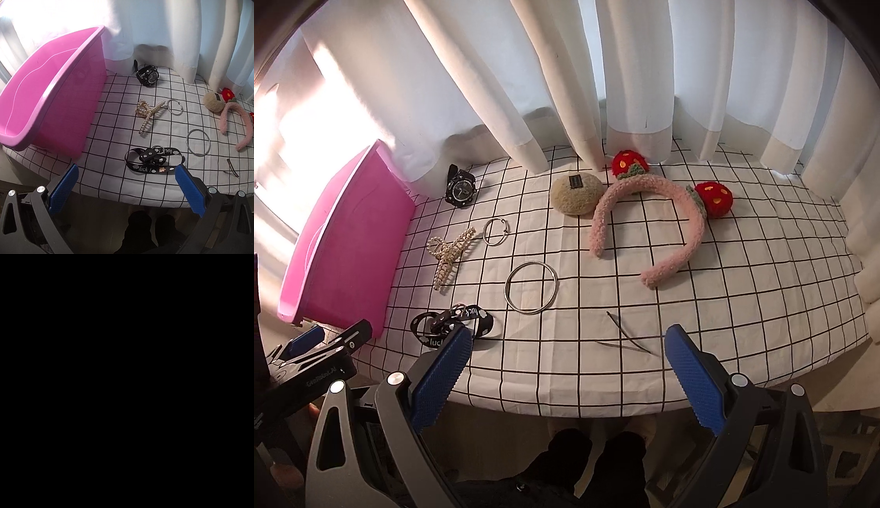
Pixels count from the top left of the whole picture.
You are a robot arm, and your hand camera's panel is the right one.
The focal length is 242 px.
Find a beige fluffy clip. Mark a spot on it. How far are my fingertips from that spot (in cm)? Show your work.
Where the fingertips would meet: at (570, 332), depth: about 12.9 cm
Beige fluffy clip: at (576, 194), depth: about 31.3 cm
Ahead = object depth - fingertip depth = 31.3 - 12.9 = 18.4 cm
Right of the fingertips: about 0.9 cm
Down from the fingertips: about -13.2 cm
Distance = sqrt(ahead^2 + right^2 + down^2) = sqrt(18.4^2 + 0.9^2 + (-13.2)^2) = 22.7 cm
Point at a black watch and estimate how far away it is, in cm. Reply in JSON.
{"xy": [461, 190], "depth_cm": 38.5}
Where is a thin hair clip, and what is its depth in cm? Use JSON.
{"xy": [626, 336], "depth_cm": 25.4}
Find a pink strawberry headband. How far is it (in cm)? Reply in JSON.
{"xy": [696, 230], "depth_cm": 26.6}
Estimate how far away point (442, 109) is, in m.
0.338
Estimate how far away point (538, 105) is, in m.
0.354
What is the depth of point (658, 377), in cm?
22.8
